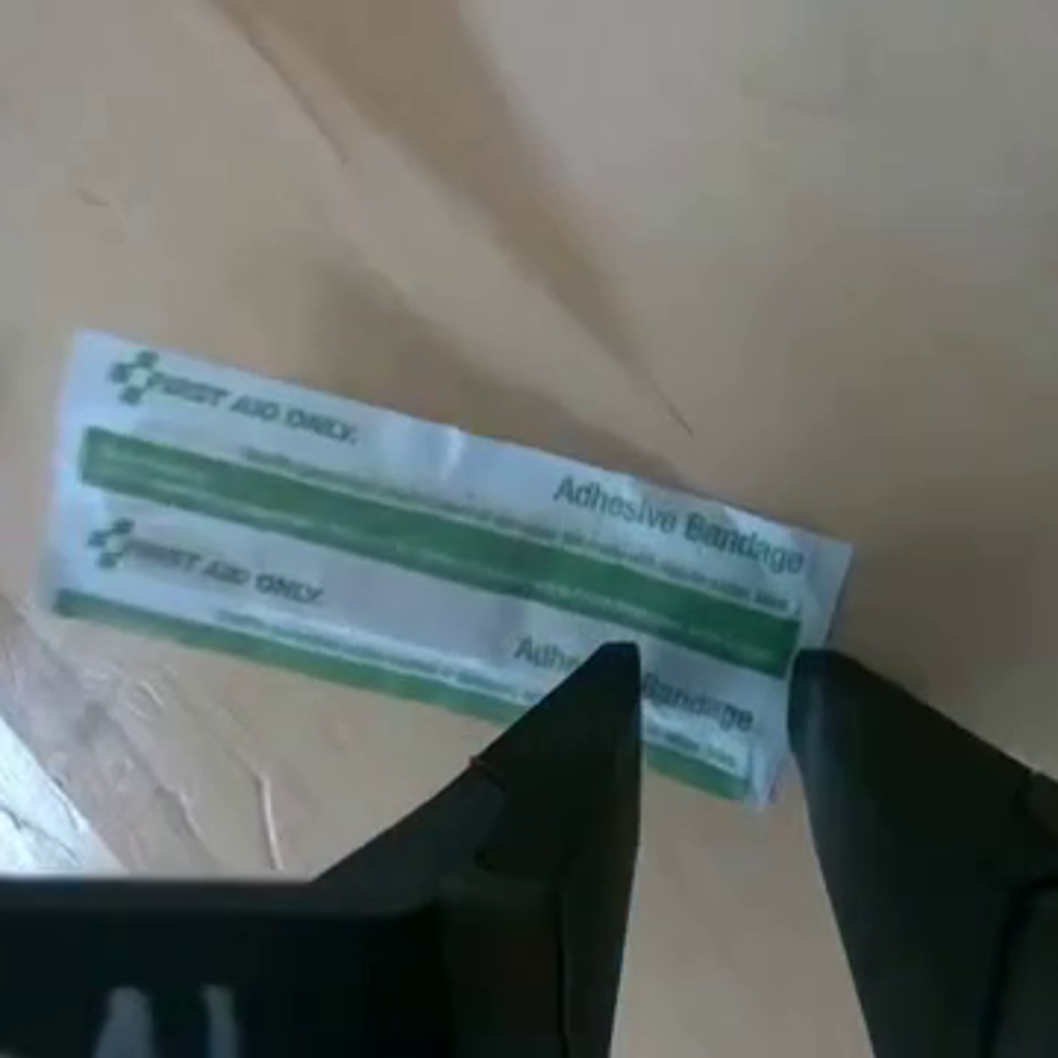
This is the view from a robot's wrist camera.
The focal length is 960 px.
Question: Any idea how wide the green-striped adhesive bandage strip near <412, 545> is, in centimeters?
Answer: About 3.2 centimeters, judging by the image.

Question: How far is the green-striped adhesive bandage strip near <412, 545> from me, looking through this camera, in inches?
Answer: 4.1 inches.

